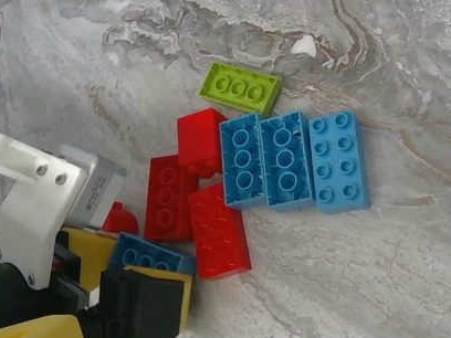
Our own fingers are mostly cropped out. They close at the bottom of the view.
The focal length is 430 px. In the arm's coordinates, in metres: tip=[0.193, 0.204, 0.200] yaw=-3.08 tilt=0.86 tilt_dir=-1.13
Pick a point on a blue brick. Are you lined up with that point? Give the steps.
Blue brick: at (335, 134)
Spot straight below the gripper: (415, 322)
Offset right in the image ≈ -0.035 m
Offset up in the image ≈ 0.119 m
Image right, in the arm's axes = (cos(yaw), sin(yaw)) = (cos(-3.08), sin(-3.08)) = (-0.998, -0.062)
Image up, in the arm's axes = (-sin(yaw), cos(yaw)) = (0.062, -0.998)
Move = offset right × image right + offset up × image up = -0.035 × (-0.998, -0.062) + 0.119 × (0.062, -0.998) = (0.042, -0.117) m
Target = tip + move = (0.193, 0.204) + (0.042, -0.117) = (0.235, 0.087) m
Distance to move = √(0.042² + (-0.117)²) = 0.124 m
Lined up (within 0.02 m)? 0.124 ≥ 0.02, so no
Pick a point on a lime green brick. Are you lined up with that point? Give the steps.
Lime green brick: at (249, 91)
Spot straight below the gripper: (415, 322)
Offset right in the image ≈ -0.102 m
Offset up in the image ≈ 0.170 m
Image right, in the arm's axes = (cos(yaw), sin(yaw)) = (cos(-3.08), sin(-3.08)) = (-0.998, -0.062)
Image up, in the arm's axes = (-sin(yaw), cos(yaw)) = (0.062, -0.998)
Move = offset right × image right + offset up × image up = -0.102 × (-0.998, -0.062) + 0.170 × (0.062, -0.998) = (0.112, -0.163) m
Target = tip + move = (0.193, 0.204) + (0.112, -0.163) = (0.305, 0.041) m
Distance to move = √(0.112² + (-0.163)²) = 0.198 m
Lined up (within 0.02 m)? 0.198 ≥ 0.02, so no
